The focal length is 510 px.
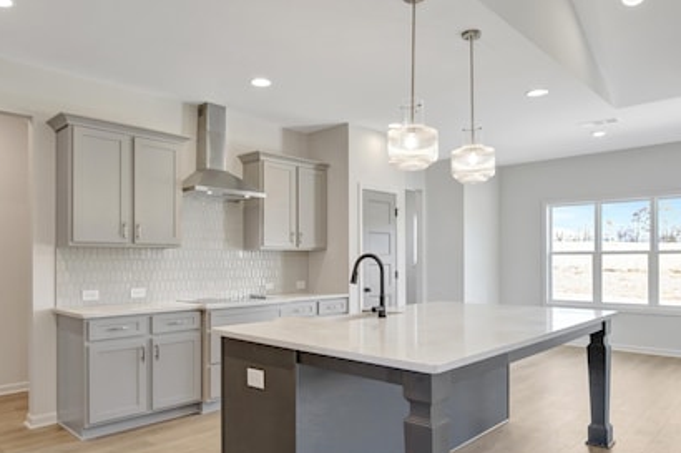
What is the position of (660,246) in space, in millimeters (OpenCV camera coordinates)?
(4133, 267, 6609)

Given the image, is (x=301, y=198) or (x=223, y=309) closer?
(x=223, y=309)

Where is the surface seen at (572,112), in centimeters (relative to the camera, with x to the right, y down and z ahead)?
(222, -109, 495)

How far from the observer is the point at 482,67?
375 cm

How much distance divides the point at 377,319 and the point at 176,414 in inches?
82.5

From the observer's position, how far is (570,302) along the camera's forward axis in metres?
7.27

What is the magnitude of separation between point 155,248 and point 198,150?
0.98 meters

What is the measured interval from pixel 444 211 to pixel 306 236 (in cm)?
276

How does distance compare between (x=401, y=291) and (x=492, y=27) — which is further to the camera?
(x=401, y=291)

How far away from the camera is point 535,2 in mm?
3284

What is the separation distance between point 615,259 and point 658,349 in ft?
4.13

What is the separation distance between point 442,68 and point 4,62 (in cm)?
318

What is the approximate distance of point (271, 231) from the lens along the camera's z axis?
5.00m

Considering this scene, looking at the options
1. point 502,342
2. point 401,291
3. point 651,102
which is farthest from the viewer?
point 401,291

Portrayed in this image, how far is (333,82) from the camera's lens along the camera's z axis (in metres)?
4.16

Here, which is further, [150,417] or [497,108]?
[497,108]

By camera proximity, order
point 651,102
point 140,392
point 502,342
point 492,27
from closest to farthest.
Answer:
point 502,342 < point 492,27 < point 140,392 < point 651,102

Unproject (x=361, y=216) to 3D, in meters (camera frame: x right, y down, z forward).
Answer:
(0.22, -0.10, 5.51)

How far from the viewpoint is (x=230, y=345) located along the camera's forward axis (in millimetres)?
2614

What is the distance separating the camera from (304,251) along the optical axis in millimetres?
5661

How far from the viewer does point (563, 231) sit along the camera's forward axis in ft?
24.4

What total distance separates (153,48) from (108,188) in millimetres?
1133

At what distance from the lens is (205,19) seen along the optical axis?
311 centimetres
